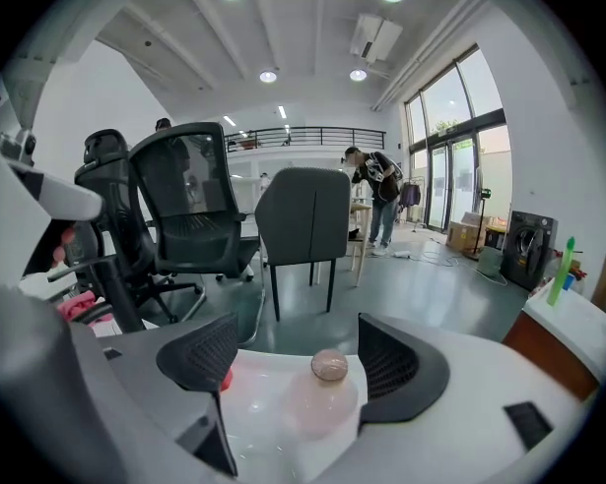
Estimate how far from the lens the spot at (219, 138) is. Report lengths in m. The range from the camera to the spot at (219, 138) is 0.38 m.
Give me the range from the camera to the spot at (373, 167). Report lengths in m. The distance between the lens and the spot at (373, 167) is 1.53 m.
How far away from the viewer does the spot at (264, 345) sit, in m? In this image, the depth of the spot at (264, 345) is roughly 0.67 m.
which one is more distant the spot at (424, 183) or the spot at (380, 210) Between the spot at (424, 183) and the spot at (380, 210), the object deeper in the scene is the spot at (424, 183).
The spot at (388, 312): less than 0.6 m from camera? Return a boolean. false
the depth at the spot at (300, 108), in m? The z-distance from the camera to the spot at (300, 108) is 3.77 m.
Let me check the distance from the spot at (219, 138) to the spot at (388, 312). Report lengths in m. The actual distance between the spot at (219, 138) and the spot at (388, 312) is close to 1.27 m.
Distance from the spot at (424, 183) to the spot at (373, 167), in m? The vector from the spot at (373, 167) to the spot at (424, 183) has a length of 3.22 m.
